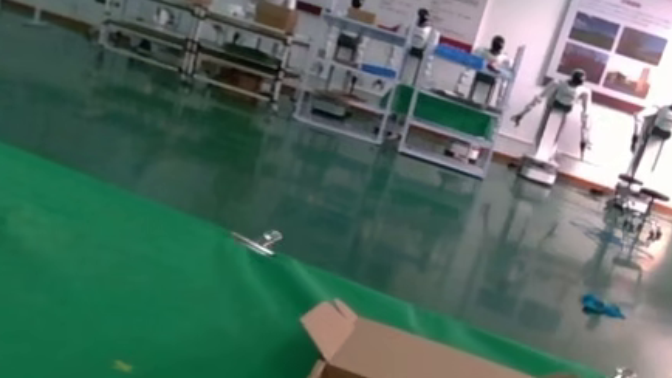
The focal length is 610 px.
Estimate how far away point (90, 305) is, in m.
0.587
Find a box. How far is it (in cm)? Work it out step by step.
Pixel: (274, 16)
Edge pixels: (256, 11), (296, 23)
Apparent span = √((296 - 256)² + (23 - 11)²) = 42 px
Real span ≈ 34.0 cm
Distance = focal length · real span / apparent span = 610 · 34.0 / 42 = 493.8 cm
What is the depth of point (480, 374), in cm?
66.0
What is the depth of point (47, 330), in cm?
53.0
